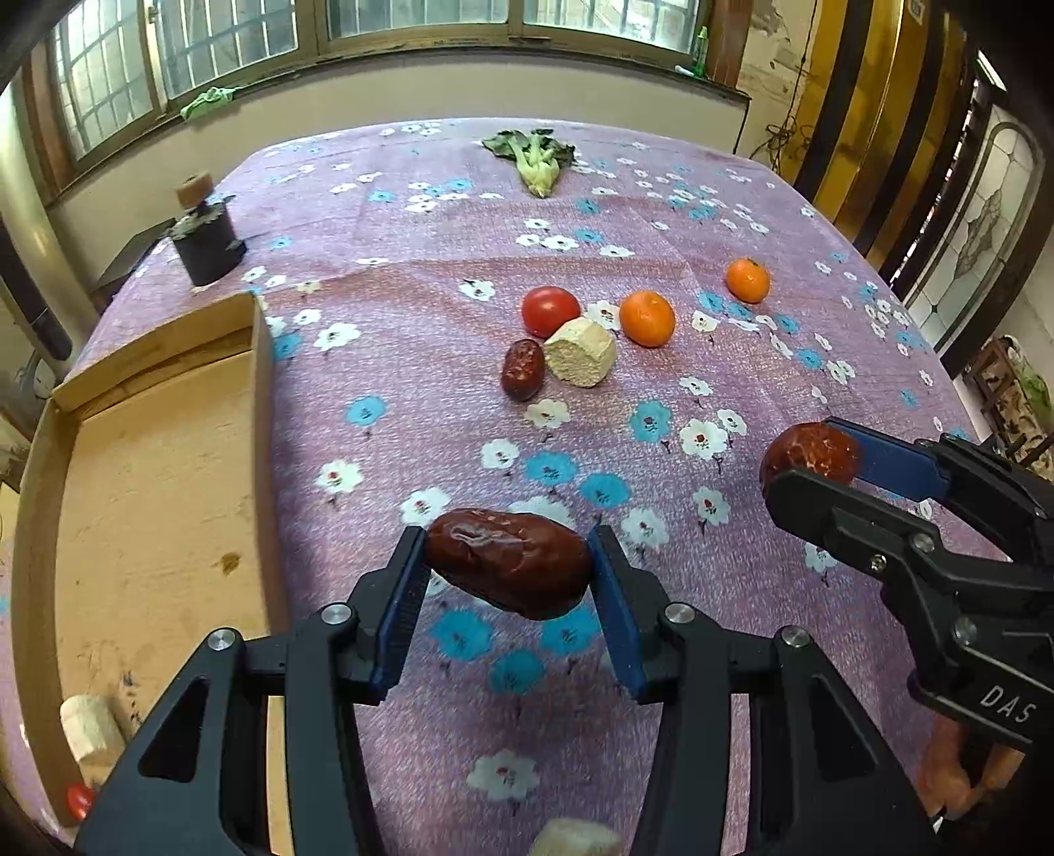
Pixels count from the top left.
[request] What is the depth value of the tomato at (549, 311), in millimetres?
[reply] About 187 millimetres.
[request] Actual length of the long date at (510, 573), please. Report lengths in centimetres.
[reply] I'd put the long date at (510, 573) at 4 centimetres.
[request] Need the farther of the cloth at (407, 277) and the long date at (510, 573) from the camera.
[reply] It's the cloth.
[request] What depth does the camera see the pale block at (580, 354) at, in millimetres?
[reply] The depth is 172 millimetres.
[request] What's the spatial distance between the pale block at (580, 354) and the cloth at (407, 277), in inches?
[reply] Estimated: 5 inches.
